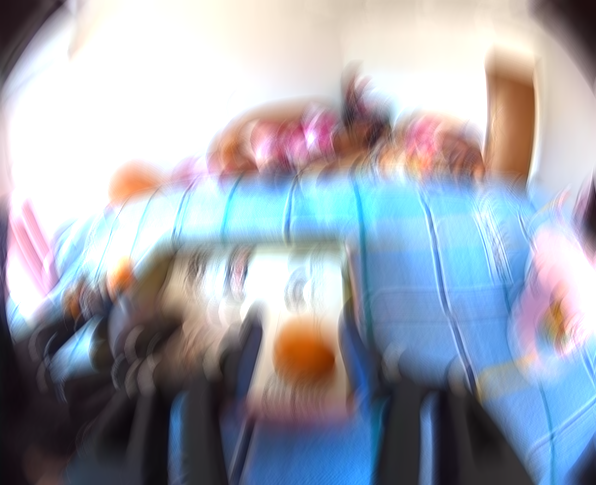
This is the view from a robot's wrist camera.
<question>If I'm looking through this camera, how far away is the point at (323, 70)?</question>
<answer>2.88 m</answer>
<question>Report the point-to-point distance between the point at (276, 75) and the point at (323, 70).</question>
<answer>1.10 m</answer>
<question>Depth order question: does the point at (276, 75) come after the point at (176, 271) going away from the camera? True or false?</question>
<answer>True</answer>
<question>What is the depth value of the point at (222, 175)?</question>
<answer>1.38 m</answer>
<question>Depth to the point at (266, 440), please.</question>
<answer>0.11 m</answer>
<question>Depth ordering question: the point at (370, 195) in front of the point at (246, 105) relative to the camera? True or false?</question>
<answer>True</answer>
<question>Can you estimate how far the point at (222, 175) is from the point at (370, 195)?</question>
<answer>1.37 m</answer>
